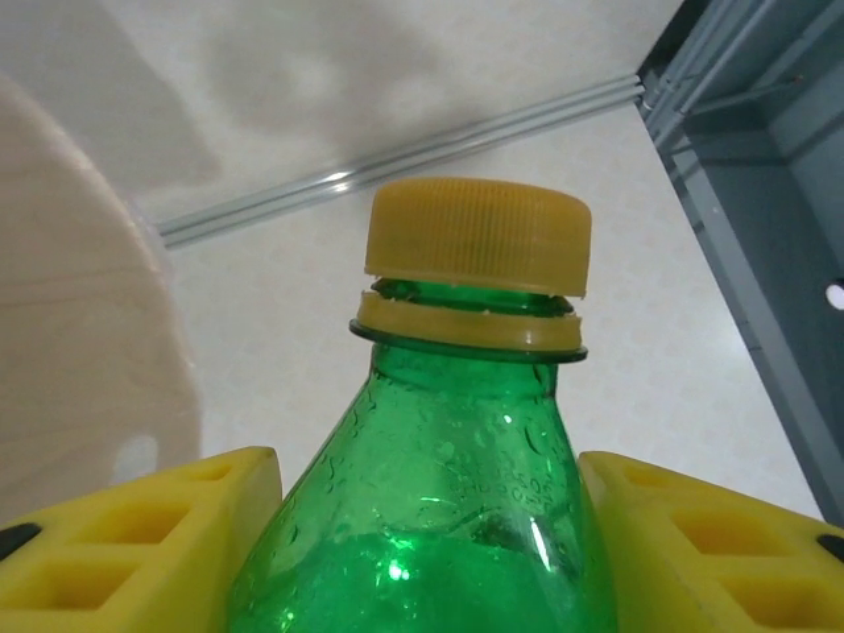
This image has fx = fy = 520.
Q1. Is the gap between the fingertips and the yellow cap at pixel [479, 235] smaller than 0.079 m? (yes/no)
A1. yes

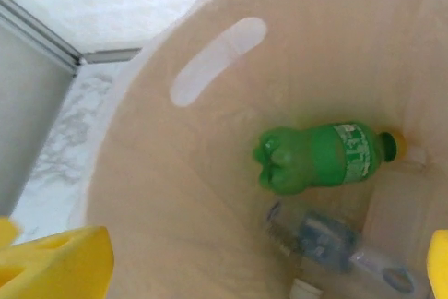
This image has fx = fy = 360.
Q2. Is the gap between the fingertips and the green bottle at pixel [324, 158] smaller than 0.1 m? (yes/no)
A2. no

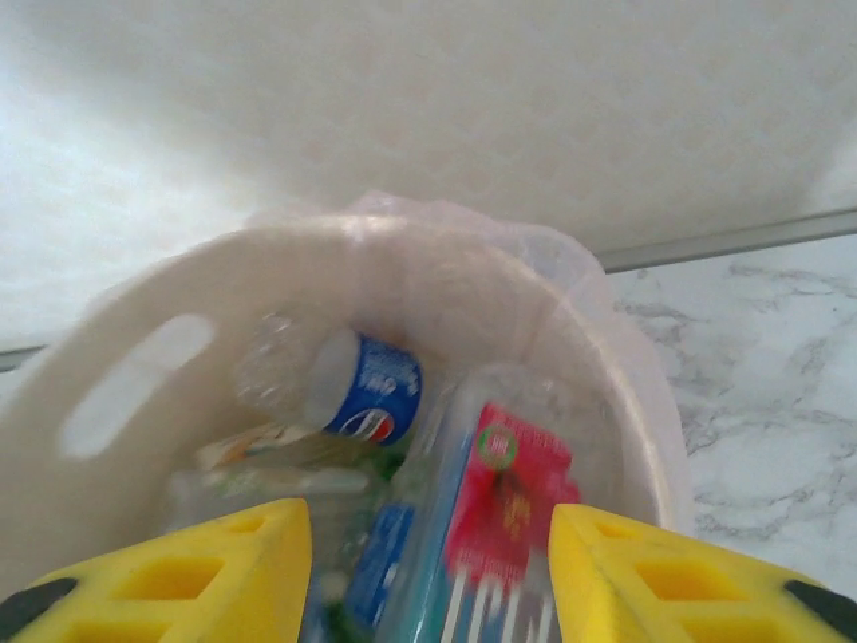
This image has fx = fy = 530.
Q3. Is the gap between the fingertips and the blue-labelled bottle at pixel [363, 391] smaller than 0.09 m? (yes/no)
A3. no

